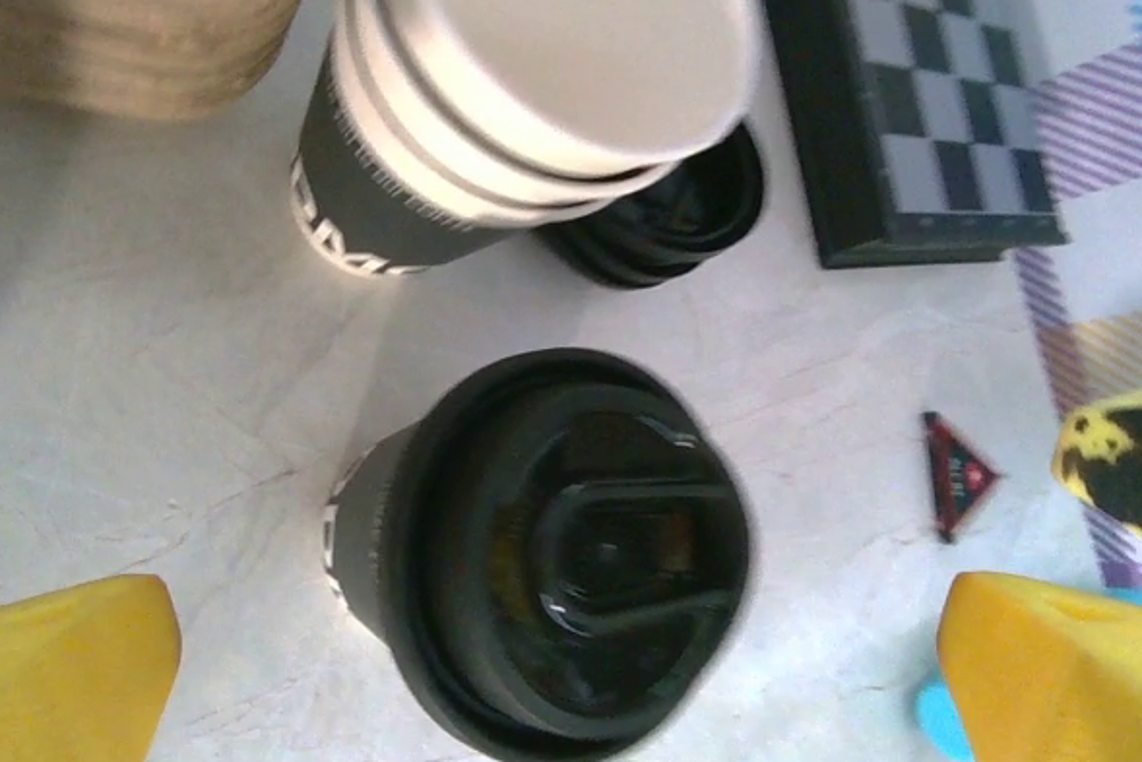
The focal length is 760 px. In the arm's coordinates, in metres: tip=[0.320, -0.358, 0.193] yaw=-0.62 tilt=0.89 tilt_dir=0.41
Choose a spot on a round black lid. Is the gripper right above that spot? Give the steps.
Round black lid: at (590, 557)
Where the gripper would land: (375, 591)
Gap right in the image: about 0.041 m
Gap up in the image: about 0.006 m
Image right, in the arm's axes = (cos(yaw), sin(yaw)) = (cos(-0.62), sin(-0.62)) = (0.814, -0.581)
Image up, in the arm's axes = (-sin(yaw), cos(yaw)) = (0.581, 0.814)
Move = gap right * image right + gap up * image up = 0.041 * (0.814, -0.581) + 0.006 * (0.581, 0.814) = (0.037, -0.019) m
New position = tip + move = (0.320, -0.358) + (0.037, -0.019) = (0.357, -0.377) m
Distance to move = sqrt(0.037^2 + (-0.019)^2) = 0.042 m
Lined up (within 0.02 m)? 0.042 >= 0.02, so no
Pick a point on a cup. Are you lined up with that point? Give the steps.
Cup: at (538, 543)
Where the gripper would land: (375, 591)
Gap right in the image: about 0.027 m
Gap up in the image: about 0.009 m
Image right, in the arm's axes = (cos(yaw), sin(yaw)) = (cos(-0.62), sin(-0.62)) = (0.814, -0.581)
Image up, in the arm's axes = (-sin(yaw), cos(yaw)) = (0.581, 0.814)
Move = gap right * image right + gap up * image up = 0.027 * (0.814, -0.581) + 0.009 * (0.581, 0.814) = (0.027, -0.008) m
New position = tip + move = (0.320, -0.358) + (0.027, -0.008) = (0.347, -0.366) m
Distance to move = sqrt(0.027^2 + (-0.008)^2) = 0.028 m
Lined up (within 0.02 m)? 0.028 >= 0.02, so no
